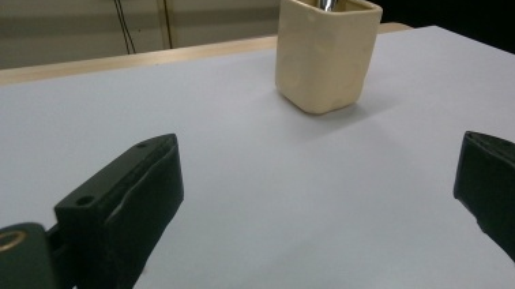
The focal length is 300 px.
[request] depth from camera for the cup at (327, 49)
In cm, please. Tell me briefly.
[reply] The cup at (327, 49) sits 26.6 centimeters from the camera.
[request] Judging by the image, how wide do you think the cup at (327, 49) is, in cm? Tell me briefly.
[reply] A gripper closing on the cup at (327, 49) needs an opening of about 9.5 centimeters.
